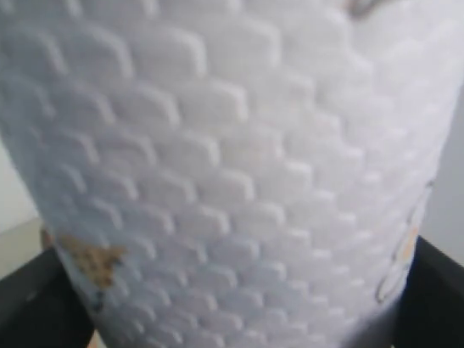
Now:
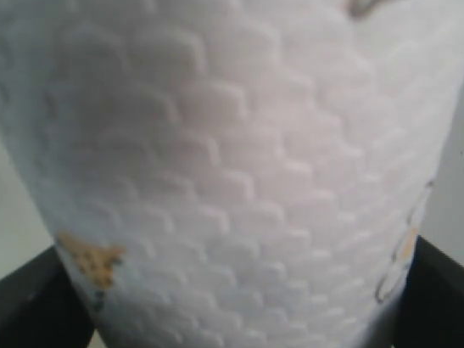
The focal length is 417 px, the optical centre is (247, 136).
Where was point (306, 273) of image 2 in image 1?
moved
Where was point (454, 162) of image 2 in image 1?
hidden
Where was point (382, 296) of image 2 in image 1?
moved
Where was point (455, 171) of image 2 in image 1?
hidden
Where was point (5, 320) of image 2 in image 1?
on the gripper
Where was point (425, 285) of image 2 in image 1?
on the gripper
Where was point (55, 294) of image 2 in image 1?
on the gripper
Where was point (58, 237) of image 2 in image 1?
on the gripper
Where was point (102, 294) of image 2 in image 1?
on the gripper
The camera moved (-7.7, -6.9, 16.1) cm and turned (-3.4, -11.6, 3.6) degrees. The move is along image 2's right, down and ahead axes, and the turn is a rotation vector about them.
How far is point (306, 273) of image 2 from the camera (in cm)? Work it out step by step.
Match in image 1: it moved, so can't triangulate
Depth ≈ 6.2 cm
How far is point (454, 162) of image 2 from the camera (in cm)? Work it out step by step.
Match in image 1: hidden, so can't triangulate
Depth ≈ 43.2 cm
